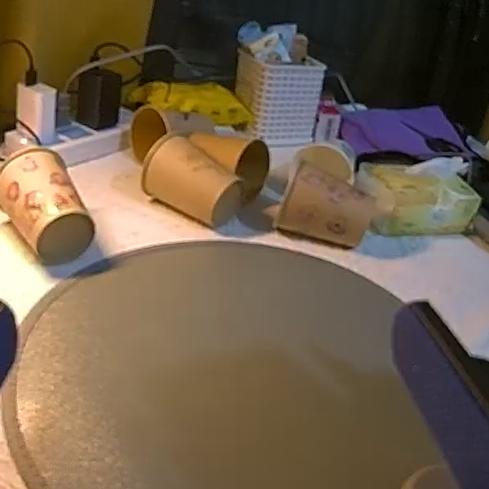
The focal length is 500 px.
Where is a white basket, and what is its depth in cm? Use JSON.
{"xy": [283, 94], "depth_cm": 65.8}
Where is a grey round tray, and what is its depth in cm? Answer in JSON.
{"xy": [210, 415], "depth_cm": 27.0}
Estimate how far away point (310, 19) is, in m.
0.940
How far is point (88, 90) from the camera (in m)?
0.578
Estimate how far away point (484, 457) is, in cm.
6.7
